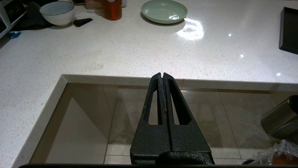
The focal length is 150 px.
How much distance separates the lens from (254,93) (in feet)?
4.885

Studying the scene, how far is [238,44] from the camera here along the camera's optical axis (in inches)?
21.54

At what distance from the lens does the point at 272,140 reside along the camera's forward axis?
1.203 m

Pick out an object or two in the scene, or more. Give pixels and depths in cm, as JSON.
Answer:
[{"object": "counter", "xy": [116, 53], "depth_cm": 48.4}]

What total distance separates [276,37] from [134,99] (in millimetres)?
1078

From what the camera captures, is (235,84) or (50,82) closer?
(50,82)

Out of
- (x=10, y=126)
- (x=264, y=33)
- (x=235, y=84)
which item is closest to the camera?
(x=10, y=126)

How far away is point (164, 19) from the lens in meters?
0.638

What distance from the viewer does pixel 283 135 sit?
1.165 m

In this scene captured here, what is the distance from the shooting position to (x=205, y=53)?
506 millimetres

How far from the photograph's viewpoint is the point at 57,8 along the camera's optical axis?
568 mm

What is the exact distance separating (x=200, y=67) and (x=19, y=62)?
53.4cm

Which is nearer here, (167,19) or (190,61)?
(190,61)

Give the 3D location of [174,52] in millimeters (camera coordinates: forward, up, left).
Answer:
(502, 111, -83)

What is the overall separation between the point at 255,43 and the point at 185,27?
265mm

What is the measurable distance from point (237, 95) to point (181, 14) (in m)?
1.160

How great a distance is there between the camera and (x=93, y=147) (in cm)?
76.5

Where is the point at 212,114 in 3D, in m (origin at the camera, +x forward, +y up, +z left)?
(1.337, -0.245, -0.559)
